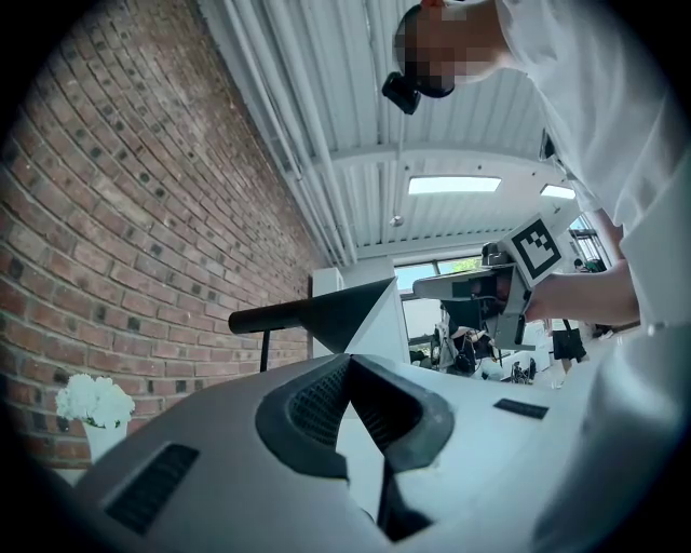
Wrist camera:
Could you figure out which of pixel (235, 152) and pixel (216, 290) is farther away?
pixel (235, 152)
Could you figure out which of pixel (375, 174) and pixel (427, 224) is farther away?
pixel (427, 224)
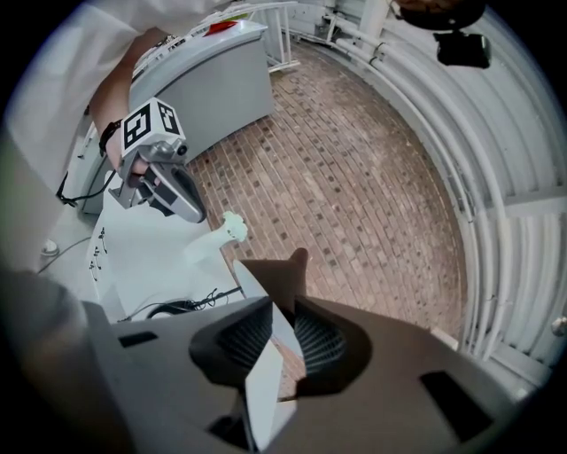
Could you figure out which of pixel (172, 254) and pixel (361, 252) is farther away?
pixel (361, 252)
